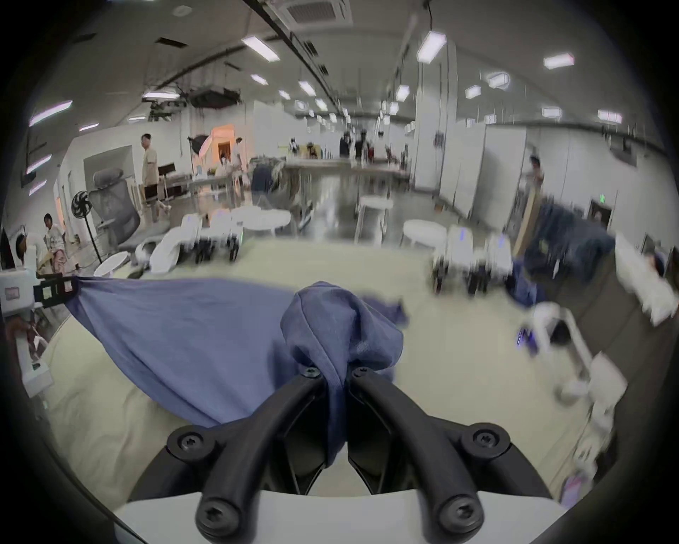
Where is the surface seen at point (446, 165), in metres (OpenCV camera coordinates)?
(2.707, -2.713, 4.187)

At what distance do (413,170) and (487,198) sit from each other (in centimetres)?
279.5

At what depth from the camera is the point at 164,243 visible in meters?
0.64

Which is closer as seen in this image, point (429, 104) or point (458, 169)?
point (458, 169)

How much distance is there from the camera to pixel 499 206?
7.863 feet

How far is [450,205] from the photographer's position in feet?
12.64

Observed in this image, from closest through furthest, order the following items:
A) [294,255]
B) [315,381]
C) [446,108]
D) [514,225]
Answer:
[315,381] → [294,255] → [514,225] → [446,108]

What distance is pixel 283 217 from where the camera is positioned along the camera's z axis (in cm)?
122.1

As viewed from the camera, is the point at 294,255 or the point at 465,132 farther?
the point at 465,132

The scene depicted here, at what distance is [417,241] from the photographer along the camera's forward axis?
1001mm

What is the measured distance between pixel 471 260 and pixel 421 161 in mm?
5458

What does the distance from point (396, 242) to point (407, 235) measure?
1163mm

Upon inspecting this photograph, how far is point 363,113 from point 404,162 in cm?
213.9

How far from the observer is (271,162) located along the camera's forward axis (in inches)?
74.76

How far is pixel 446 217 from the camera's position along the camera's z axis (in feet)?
10.31

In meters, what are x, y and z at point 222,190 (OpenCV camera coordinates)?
(-3.382, -2.373, 4.852)

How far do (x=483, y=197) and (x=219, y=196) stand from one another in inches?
247.47

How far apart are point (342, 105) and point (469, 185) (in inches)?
196.91

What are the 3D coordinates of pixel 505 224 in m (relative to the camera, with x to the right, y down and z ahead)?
(2.491, -0.715, 2.284)

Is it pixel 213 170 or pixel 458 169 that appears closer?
pixel 213 170

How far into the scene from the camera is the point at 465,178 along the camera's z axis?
3.08m

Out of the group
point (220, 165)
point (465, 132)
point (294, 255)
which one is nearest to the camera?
point (294, 255)

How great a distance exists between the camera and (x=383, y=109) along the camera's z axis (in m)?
5.06
